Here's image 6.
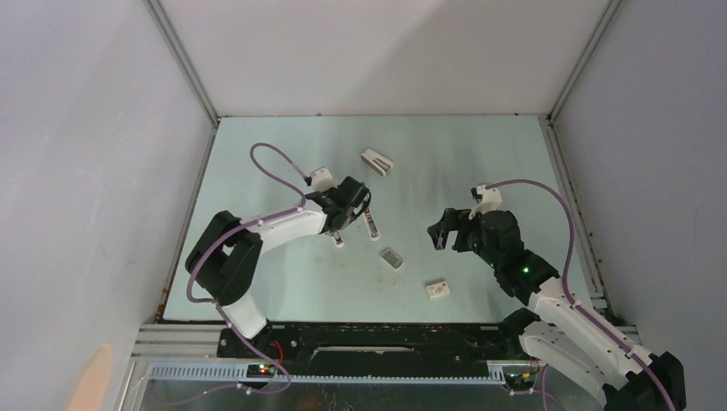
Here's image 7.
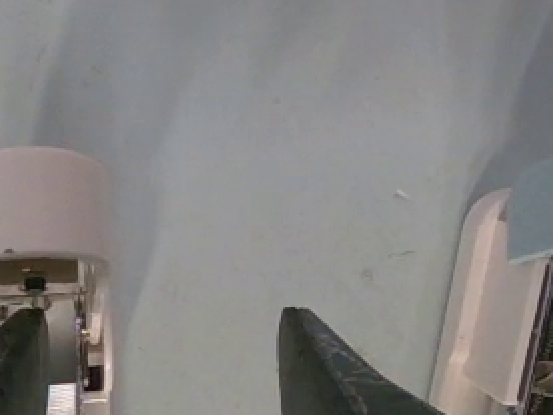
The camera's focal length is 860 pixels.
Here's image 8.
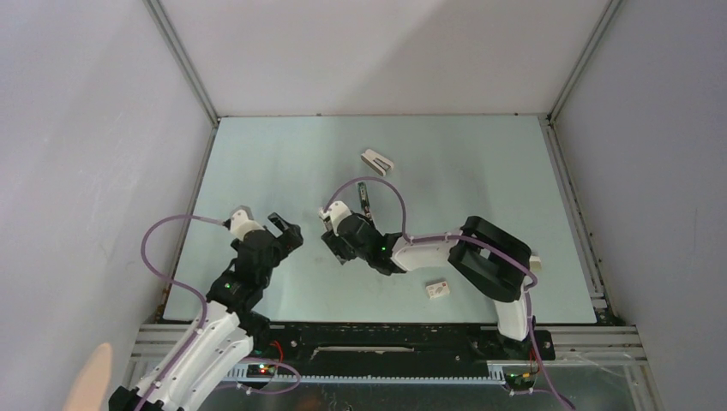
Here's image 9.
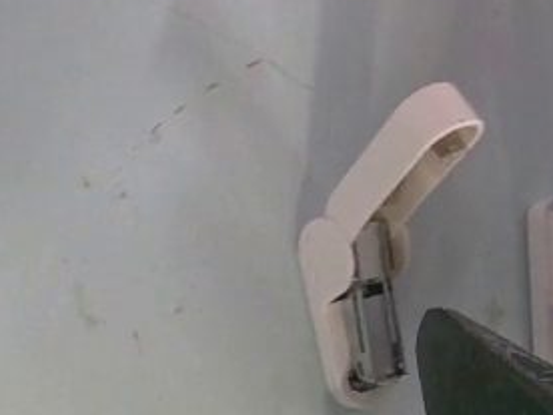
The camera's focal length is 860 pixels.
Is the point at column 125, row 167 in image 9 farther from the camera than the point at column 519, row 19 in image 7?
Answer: yes
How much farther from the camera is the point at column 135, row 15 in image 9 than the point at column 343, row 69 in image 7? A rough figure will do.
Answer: 8 cm
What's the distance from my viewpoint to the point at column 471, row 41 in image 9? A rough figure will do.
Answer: 36 cm
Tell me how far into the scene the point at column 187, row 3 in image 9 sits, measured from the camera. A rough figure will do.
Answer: 28 cm
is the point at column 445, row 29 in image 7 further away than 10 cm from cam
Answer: yes
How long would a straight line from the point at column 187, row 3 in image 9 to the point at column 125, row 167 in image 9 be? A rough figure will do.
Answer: 6 cm
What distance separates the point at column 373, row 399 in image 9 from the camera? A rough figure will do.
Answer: 30 cm
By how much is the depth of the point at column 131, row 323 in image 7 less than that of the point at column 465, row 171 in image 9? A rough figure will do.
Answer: 16 cm
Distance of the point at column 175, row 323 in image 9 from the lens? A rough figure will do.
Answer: 26 cm
